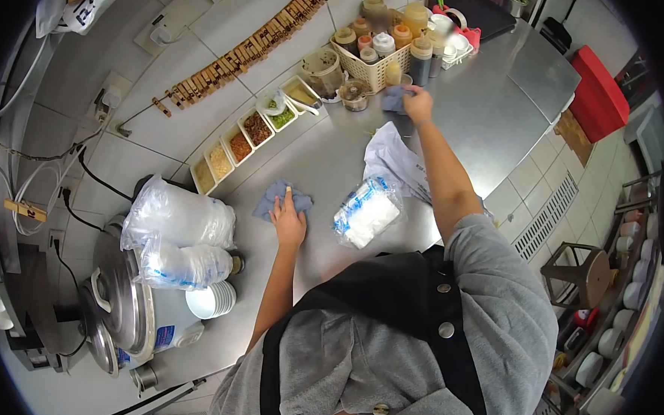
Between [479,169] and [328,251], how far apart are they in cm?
45.5

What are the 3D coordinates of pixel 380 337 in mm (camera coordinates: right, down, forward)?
(45, 119, 184)

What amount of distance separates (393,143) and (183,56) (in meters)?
0.523

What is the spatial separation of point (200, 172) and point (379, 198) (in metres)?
0.537

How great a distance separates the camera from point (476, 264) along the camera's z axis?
214mm

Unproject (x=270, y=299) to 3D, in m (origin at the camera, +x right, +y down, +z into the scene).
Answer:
(-0.124, 0.187, 0.434)

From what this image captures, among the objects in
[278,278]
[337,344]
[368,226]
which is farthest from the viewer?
[368,226]

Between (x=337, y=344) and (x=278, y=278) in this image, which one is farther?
(x=278, y=278)

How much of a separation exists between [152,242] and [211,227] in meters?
0.189

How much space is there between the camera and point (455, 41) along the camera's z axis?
0.488m

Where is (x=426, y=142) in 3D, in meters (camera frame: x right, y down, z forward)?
(0.188, -0.130, 0.421)

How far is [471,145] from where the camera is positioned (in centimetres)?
53.1

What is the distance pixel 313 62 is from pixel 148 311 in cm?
77.9

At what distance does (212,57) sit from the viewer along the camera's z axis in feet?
1.284

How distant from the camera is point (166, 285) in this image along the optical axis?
0.360 meters

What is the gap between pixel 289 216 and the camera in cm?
55.0

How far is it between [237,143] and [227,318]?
539mm

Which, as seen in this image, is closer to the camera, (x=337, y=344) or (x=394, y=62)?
(x=337, y=344)

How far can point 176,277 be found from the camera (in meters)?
0.374

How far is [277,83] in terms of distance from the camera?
0.575m

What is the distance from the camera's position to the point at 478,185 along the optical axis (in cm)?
51.2

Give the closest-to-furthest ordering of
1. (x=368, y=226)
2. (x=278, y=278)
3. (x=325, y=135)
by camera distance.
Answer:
(x=278, y=278)
(x=368, y=226)
(x=325, y=135)

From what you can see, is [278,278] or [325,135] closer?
[278,278]
